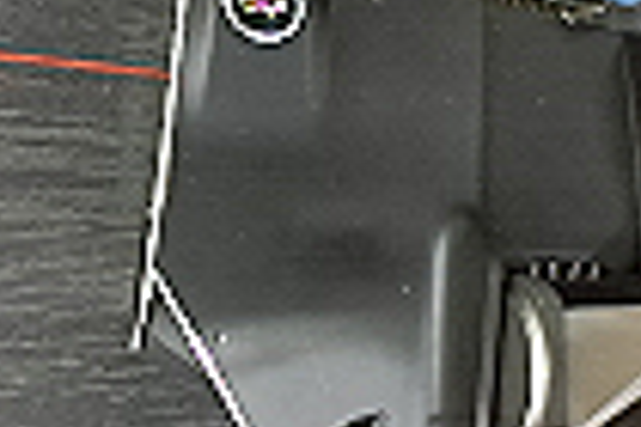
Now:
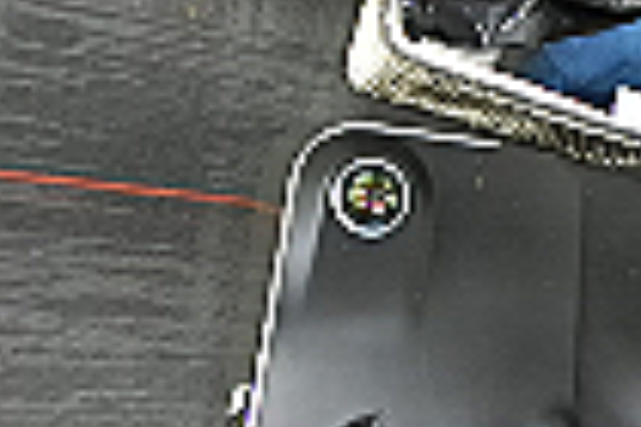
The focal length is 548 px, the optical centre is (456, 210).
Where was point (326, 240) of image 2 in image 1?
[221, 45]
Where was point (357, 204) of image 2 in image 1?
[247, 8]
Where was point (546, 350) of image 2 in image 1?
[449, 157]
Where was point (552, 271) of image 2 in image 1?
[453, 86]
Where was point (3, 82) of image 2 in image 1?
out of view
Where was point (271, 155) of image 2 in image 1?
hidden
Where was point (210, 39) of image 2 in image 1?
out of view
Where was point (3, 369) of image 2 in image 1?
out of view
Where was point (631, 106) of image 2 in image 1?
out of view
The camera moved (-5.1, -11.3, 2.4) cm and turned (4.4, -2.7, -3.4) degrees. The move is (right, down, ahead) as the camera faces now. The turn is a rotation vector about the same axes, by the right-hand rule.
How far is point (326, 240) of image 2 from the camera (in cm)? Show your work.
In image 1: (221, 45)
Lens distortion: small
Without the rotation = (221, 45) rotated by (-4.4, 2.7, 3.4) degrees = (264, 80)
Parallax in y = 80 - 240 = -160 px
Pixels from centre = 80 - 210 = -130 px
Depth = (focal length × move down - pixels from centre × move ahead) / parallax = (548 × (-11.3) - (-130) × 2.4) / (-160) = (-6192.4 - (-312)) / (-160) = -5880.4 / (-160) = 36.8 cm
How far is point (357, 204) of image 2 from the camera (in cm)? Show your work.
In image 1: (247, 8)
Lens distortion: small
Without the rotation = (247, 8) rotated by (-4.4, 2.7, 3.4) degrees = (291, 47)
Parallax in y = 47 - 204 = -157 px
Pixels from centre = 47 - 210 = -163 px
Depth = (focal length × move down - pixels from centre × move ahead) / parallax = (548 × (-11.3) - (-163) × 2.4) / (-157) = (-6192.4 - (-391.2)) / (-157) = -5801.2 / (-157) = 37.0 cm
